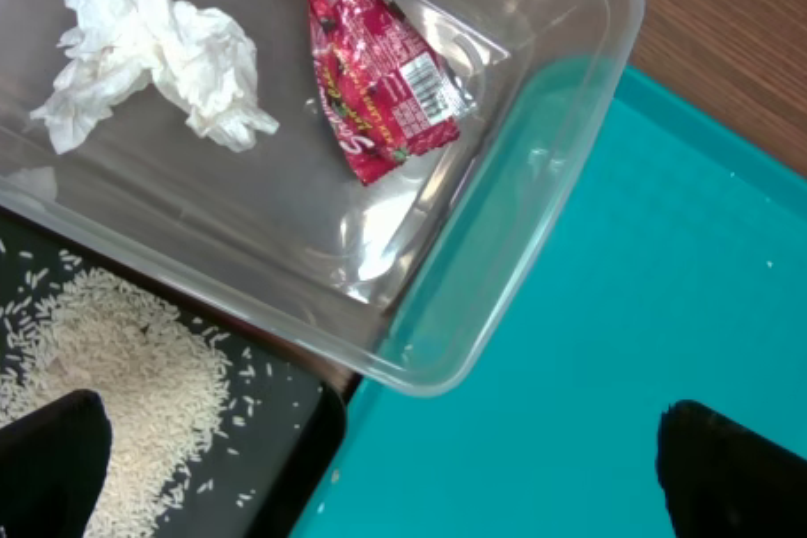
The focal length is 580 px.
left or right to line up w/ the white tissue near (x=142, y=39)?
Answer: Left.
Estimate the distance between the camera and the red snack wrapper near (x=394, y=102). Give it in inches.
Answer: 11 inches.
Relative to where the hand is now, is the teal tray near (x=717, y=292) left or right?
Answer: Right.
How far from the camera would you say the teal tray near (x=717, y=292) is (inches)?
Answer: 14 inches.
Is it an upward or downward move in the gripper's image to point at the white tissue near (x=142, y=39)?
Answer: Up.
